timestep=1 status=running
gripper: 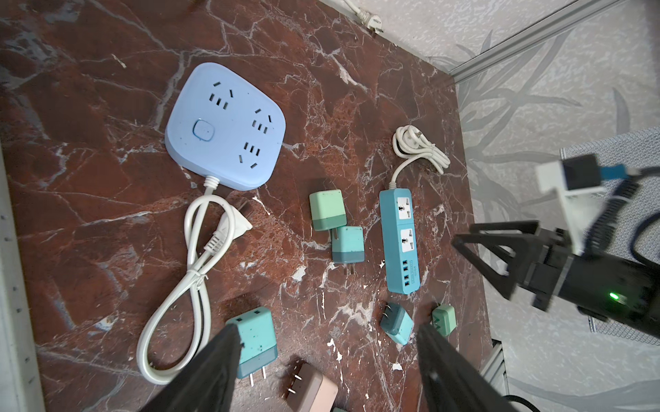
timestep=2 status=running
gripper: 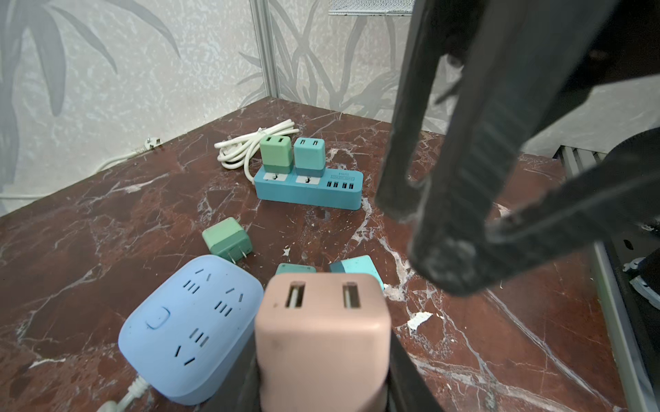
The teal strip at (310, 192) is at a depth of 13 inches.
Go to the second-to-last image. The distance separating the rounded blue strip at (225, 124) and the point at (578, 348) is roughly 33 inches.
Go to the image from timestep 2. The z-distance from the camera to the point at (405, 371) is 3 inches.
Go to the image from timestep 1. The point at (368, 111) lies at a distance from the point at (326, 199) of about 8 inches.
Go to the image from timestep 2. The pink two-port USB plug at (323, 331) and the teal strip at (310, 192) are 11 inches apart.
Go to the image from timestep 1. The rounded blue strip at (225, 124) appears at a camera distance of 9 inches.
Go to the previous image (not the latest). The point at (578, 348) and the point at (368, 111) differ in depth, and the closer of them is the point at (368, 111).
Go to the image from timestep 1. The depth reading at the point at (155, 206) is 8 inches.
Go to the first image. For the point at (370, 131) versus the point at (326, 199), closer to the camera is the point at (326, 199).
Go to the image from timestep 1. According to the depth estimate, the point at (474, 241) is 11 inches from the camera.
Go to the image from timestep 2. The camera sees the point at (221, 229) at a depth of 11 inches.
